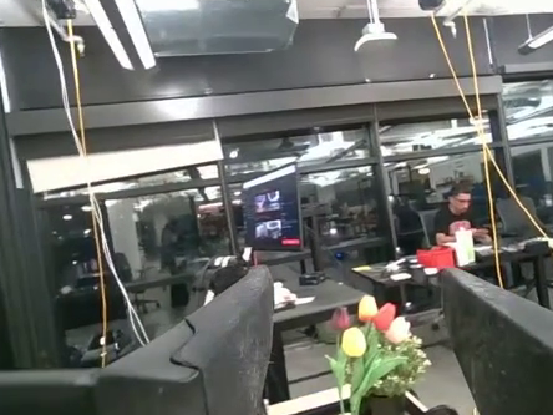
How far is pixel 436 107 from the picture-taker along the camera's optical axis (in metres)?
3.718

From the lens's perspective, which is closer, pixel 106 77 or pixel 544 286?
pixel 544 286

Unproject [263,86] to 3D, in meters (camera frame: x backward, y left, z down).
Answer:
(-3.525, 0.098, -1.038)

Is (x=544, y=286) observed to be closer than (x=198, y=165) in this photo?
Yes

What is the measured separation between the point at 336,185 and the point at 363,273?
1087 mm

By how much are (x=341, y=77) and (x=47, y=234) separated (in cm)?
279.6

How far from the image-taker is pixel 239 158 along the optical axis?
3617 millimetres

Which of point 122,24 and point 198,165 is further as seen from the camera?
point 198,165

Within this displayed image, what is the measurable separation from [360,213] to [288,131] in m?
0.990

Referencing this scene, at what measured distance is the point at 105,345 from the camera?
351.8 centimetres

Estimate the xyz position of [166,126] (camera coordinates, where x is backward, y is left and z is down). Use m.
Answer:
(-3.539, 0.908, -0.680)

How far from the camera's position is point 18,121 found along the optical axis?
3257mm

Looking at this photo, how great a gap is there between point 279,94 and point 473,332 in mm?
3578

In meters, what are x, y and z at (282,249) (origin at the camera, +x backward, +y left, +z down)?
(-1.515, -0.027, 0.158)

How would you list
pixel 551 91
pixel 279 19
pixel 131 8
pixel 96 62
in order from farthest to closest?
1. pixel 551 91
2. pixel 96 62
3. pixel 279 19
4. pixel 131 8

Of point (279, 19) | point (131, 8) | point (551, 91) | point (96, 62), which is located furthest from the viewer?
point (551, 91)

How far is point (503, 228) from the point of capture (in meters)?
3.281

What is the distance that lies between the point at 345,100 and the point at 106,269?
2501 mm

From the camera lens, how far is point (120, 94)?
3.393m

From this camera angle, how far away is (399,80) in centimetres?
366.2

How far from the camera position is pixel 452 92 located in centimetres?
368.1

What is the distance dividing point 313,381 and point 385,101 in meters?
2.473

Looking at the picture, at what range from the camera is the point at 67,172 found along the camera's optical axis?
3.422 metres
